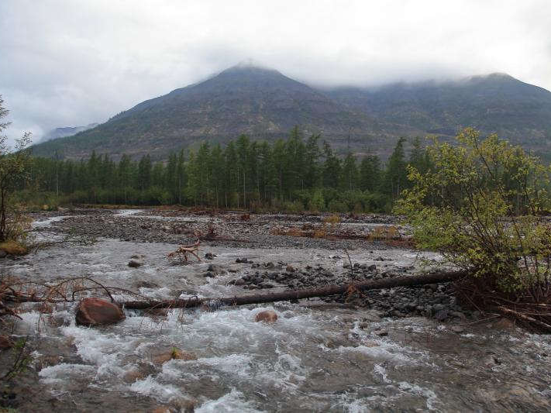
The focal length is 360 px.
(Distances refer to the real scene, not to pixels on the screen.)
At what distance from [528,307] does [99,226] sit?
34.7 m

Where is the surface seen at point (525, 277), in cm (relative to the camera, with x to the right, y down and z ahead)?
(608, 174, 867)

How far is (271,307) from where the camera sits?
33.9 ft

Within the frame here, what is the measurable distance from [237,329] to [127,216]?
4736 centimetres

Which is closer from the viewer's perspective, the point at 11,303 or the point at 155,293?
the point at 11,303

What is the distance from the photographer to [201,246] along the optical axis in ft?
76.2

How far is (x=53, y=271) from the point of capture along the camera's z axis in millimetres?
13679

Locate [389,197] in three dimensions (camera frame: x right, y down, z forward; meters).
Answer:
(22.23, -1.81, 70.21)

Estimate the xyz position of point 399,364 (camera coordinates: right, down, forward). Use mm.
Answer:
(2361, 3006, 6847)

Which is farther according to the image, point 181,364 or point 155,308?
point 155,308

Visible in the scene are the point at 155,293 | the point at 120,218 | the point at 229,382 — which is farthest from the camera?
the point at 120,218

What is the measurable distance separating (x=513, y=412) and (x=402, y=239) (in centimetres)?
2174

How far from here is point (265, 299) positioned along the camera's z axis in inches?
395

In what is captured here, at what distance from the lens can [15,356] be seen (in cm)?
659

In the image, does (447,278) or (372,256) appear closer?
(447,278)

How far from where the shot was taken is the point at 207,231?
30.5 metres

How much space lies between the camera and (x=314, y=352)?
7.42 m

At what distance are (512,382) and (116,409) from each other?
6.33 metres

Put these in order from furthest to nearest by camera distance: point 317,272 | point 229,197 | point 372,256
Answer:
point 229,197 > point 372,256 > point 317,272

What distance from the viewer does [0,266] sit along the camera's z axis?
14.6m

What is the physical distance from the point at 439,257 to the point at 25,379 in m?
17.9

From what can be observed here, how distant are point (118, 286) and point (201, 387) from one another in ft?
22.9

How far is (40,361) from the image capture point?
6639mm
